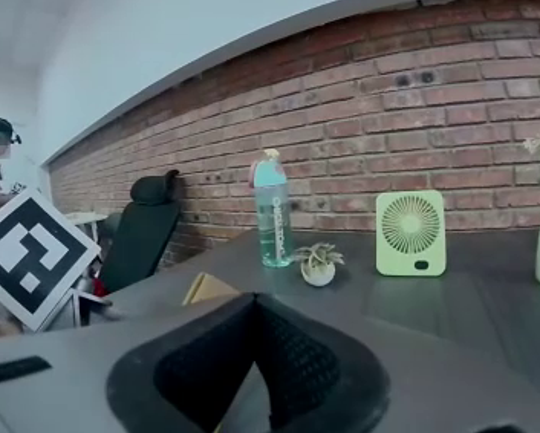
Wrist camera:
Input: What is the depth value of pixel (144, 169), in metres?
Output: 1.210 m
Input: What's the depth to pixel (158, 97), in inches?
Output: 40.8 in
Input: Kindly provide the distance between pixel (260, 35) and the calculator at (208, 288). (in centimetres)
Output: 75.4 cm
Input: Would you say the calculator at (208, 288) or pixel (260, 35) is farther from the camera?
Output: pixel (260, 35)
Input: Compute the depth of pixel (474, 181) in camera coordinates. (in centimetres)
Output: 51.3 cm
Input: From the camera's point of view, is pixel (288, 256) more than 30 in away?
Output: nope
